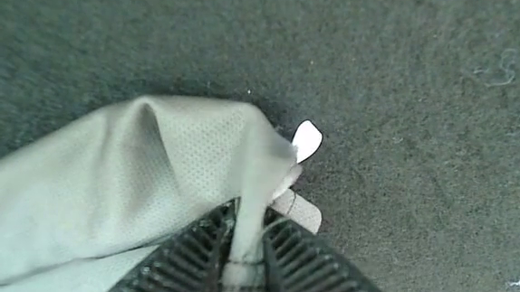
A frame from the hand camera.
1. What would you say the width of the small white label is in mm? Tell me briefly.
11 mm or so.
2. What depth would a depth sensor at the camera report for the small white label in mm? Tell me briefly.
Depth: 152 mm.
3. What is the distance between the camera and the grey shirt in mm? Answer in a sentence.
It's about 149 mm away.
